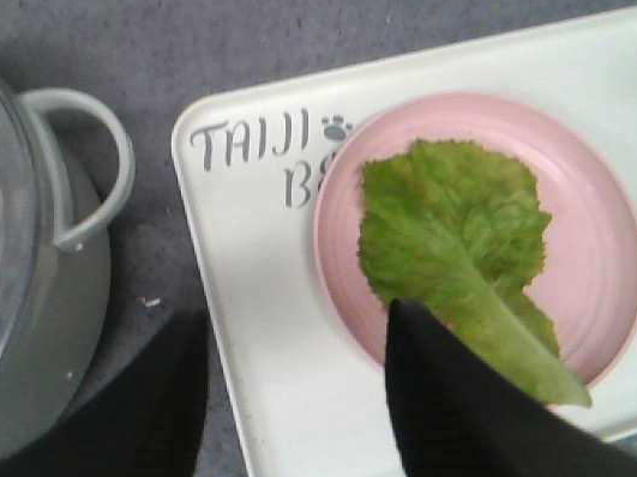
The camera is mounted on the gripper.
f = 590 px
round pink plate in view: True.
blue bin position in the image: Not in frame.
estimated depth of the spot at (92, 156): 0.375 m.
